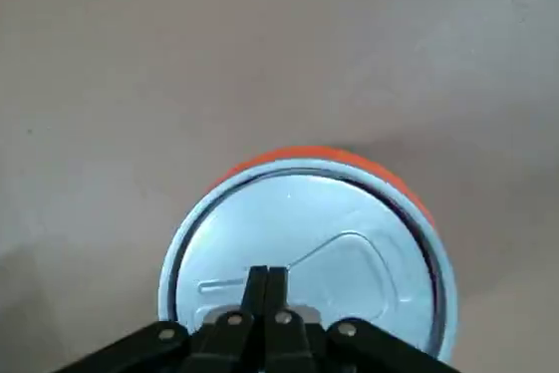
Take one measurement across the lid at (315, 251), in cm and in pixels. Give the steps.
Actual size ≈ 14.7 cm
Edges: (175, 236), (449, 266)
Apparent size = √((449 − 175)² + (266 − 236)²) = 276 px
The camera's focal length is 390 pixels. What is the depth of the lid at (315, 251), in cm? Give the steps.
Distance from the camera = focal length × actual size ÷ apparent size = 390 × 14.7 ÷ 276 = 20.8 cm
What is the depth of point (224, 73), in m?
0.427
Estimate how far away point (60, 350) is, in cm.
43.6
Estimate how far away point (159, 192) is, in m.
0.430
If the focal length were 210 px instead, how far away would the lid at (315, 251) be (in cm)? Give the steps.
Distance from the camera = focal length × actual size ÷ apparent size = 210 × 14.7 ÷ 276 = 11.2 cm
